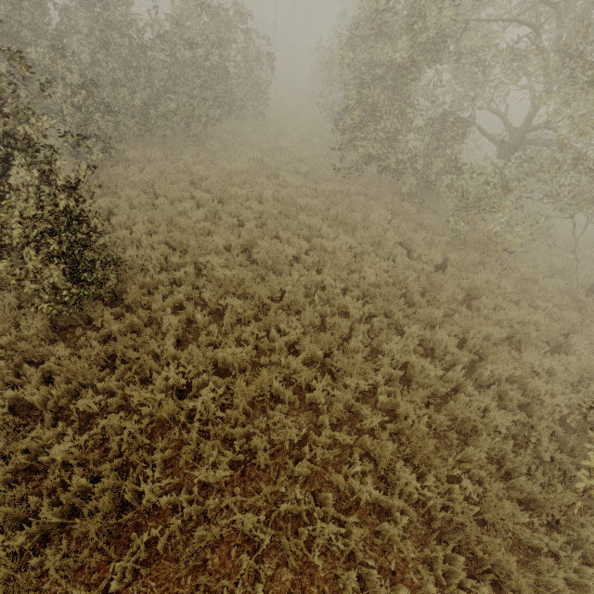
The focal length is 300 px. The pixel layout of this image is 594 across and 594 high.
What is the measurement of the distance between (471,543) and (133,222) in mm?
9774

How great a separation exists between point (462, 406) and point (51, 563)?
239 inches

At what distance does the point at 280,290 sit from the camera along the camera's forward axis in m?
7.39

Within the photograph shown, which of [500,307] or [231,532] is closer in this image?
[231,532]

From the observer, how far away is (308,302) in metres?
6.98

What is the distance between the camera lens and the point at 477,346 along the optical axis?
650 centimetres

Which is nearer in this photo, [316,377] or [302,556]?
[302,556]

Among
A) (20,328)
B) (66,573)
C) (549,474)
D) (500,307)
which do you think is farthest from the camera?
(500,307)

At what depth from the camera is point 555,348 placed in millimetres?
7047

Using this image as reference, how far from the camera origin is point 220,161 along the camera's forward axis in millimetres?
11414

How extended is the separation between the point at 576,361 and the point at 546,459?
296 centimetres

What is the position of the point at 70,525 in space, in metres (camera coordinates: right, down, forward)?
(-2.90, 2.92, 3.80)

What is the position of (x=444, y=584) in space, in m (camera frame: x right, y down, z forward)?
(1.85, 3.62, 3.74)

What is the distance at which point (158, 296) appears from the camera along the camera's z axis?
6.70 metres

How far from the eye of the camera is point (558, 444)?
4.94m

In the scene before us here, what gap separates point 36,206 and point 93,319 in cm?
298

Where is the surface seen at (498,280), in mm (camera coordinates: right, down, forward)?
(5358, -431, 7883)

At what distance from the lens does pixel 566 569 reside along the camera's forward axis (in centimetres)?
386

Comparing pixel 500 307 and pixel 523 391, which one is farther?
pixel 500 307

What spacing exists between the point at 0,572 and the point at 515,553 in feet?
21.0

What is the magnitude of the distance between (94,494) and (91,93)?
10.3m

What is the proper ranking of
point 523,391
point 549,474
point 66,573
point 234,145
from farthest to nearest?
point 234,145 > point 523,391 > point 549,474 > point 66,573

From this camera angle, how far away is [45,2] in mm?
9312
